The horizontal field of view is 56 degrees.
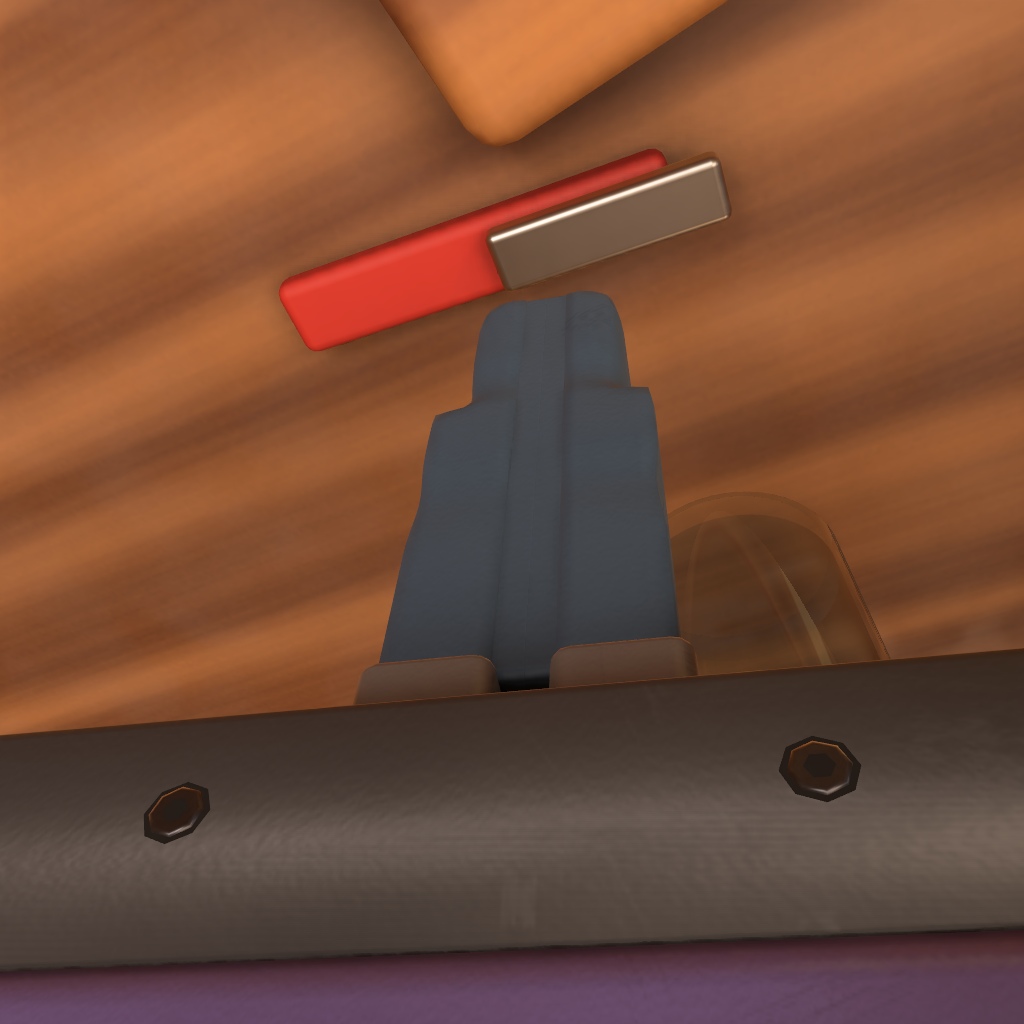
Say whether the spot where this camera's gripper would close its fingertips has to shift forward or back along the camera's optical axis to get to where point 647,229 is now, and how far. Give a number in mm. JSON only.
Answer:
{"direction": "forward", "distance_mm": 46}

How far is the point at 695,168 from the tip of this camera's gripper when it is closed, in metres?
0.066

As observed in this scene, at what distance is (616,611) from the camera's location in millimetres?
87

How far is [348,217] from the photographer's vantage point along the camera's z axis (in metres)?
0.212

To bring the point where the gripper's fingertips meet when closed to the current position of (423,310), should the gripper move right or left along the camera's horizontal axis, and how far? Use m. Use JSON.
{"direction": "left", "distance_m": 0.028}

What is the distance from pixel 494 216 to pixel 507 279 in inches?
0.52

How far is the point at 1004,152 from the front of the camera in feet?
0.656

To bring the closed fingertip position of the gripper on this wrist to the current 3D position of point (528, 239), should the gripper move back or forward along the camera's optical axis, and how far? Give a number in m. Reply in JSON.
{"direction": "forward", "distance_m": 0.047}

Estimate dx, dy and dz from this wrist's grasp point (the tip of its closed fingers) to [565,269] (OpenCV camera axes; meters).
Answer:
(0.003, -0.030, 0.052)

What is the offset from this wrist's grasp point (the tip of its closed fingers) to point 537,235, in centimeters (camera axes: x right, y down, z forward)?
(-0.3, -3.6, 4.7)

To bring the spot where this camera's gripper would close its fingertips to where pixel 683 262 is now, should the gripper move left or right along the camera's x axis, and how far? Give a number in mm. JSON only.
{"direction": "right", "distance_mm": 31}

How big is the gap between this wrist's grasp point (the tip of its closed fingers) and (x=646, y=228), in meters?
0.062

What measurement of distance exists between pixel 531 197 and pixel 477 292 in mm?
24

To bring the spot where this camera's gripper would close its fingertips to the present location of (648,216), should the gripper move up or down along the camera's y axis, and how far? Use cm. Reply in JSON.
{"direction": "up", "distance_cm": 3.9}

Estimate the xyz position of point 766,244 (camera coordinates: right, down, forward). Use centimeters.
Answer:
(5.6, -5.9, 21.4)

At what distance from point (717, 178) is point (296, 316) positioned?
96 millimetres

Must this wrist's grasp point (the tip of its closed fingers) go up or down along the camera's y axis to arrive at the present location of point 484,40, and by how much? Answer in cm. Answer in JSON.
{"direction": "up", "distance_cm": 6.1}

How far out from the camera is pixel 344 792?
65 millimetres

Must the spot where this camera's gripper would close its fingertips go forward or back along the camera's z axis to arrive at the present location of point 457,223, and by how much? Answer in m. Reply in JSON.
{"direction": "forward", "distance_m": 0.054}

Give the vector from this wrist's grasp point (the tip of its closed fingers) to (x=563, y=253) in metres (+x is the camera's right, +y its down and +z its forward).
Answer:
(0.003, -0.033, 0.049)
